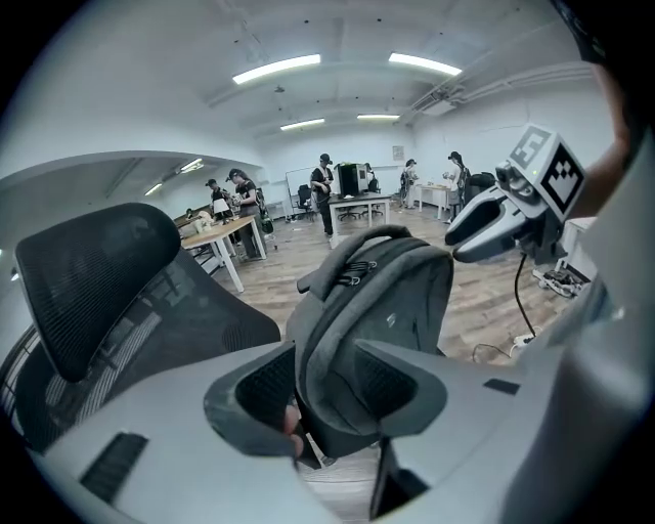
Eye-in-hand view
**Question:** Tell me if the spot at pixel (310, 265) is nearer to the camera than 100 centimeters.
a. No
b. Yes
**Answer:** a

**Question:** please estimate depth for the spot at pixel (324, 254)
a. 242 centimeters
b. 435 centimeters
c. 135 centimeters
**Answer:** a

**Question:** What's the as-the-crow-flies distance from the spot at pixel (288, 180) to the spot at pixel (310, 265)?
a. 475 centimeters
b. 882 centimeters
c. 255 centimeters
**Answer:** a

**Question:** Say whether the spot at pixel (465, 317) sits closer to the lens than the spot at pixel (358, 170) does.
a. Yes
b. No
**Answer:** a

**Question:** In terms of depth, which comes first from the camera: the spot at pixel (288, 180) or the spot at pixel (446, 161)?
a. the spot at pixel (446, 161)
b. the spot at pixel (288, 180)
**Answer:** a

